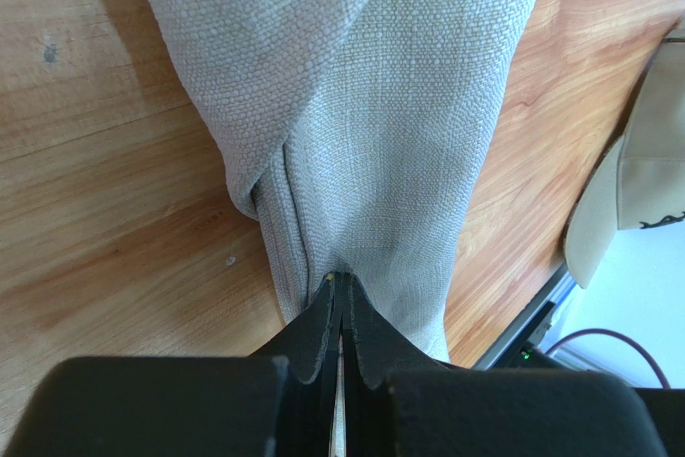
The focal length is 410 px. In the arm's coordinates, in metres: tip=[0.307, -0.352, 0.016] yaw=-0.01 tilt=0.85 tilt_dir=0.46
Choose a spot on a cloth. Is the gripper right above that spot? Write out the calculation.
Cloth: pixel (344, 89)
Going straight down, the gripper lands at: (324, 274)
Error right in the image ~ -0.007 m (as if seen from straight overhead; perspective puts the point's pixel right of the landing spot)
Error up in the image ~ 0.070 m
Image right, in the arm's axes = (cos(yaw), sin(yaw)) = (cos(-0.01), sin(-0.01)) = (1.000, -0.010)
Image up, in the arm's axes = (-sin(yaw), cos(yaw)) = (0.010, 1.000)
Move = error right * image right + error up * image up = -0.007 * (1.000, -0.010) + 0.070 * (0.010, 1.000) = (-0.006, 0.070) m
Target = tip + move = (0.307, -0.352) + (-0.006, 0.070) = (0.301, -0.282) m
Distance to move = sqrt((-0.006)**2 + 0.070**2) = 0.070 m
Lined up (within 0.02 m)? 0.070 >= 0.02, so no
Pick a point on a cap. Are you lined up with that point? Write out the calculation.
Cap: pixel (669, 173)
Going straight down, the gripper lands at: (324, 274)
Error right in the image ~ 0.384 m
Error up in the image ~ -0.051 m (as if seen from straight overhead; perspective puts the point's pixel above the landing spot)
Image right, in the arm's axes = (cos(yaw), sin(yaw)) = (cos(-0.01), sin(-0.01)) = (1.000, -0.010)
Image up, in the arm's axes = (-sin(yaw), cos(yaw)) = (0.010, 1.000)
Move = error right * image right + error up * image up = 0.384 * (1.000, -0.010) + (-0.051) * (0.010, 1.000) = (0.383, -0.055) m
Target = tip + move = (0.307, -0.352) + (0.383, -0.055) = (0.690, -0.407) m
Distance to move = sqrt(0.383**2 + (-0.055)**2) = 0.387 m
Lined up (within 0.02 m)? 0.387 >= 0.02, so no
